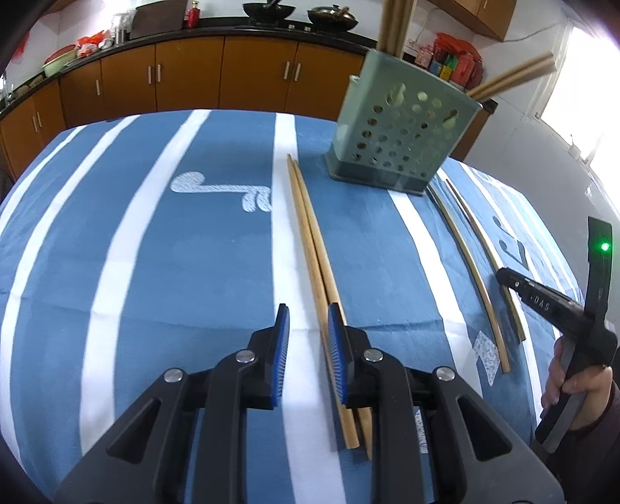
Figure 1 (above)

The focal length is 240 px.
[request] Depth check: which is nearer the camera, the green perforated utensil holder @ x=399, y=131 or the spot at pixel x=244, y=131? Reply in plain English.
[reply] Looking at the green perforated utensil holder @ x=399, y=131 and the spot at pixel x=244, y=131, what sits nearer the lens is the green perforated utensil holder @ x=399, y=131.
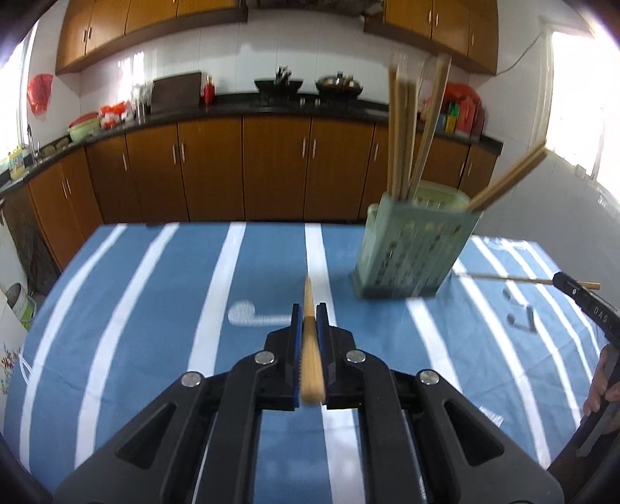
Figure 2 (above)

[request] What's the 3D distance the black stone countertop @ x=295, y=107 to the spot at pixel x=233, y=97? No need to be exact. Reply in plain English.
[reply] The direct distance between the black stone countertop @ x=295, y=107 and the spot at pixel x=233, y=97 works out to 64cm.
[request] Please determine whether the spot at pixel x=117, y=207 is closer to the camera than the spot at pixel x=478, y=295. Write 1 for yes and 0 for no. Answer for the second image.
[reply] 0
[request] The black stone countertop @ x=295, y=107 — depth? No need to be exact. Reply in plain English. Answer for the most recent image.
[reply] Along the camera's viewing axis, the black stone countertop @ x=295, y=107 is 117cm out.
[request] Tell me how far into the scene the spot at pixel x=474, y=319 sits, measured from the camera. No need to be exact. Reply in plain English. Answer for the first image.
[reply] The spot at pixel x=474, y=319 sits 18cm from the camera.
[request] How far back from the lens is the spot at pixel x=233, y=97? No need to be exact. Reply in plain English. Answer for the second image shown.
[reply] The spot at pixel x=233, y=97 appears at a camera distance of 143cm.
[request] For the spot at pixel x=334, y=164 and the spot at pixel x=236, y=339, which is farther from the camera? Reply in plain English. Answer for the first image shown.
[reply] Of the spot at pixel x=334, y=164 and the spot at pixel x=236, y=339, the more remote from the camera is the spot at pixel x=334, y=164.
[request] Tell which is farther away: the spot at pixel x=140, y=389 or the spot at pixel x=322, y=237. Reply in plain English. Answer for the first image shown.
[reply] From the camera's viewpoint, the farther of the spot at pixel x=140, y=389 and the spot at pixel x=322, y=237 is the spot at pixel x=322, y=237.
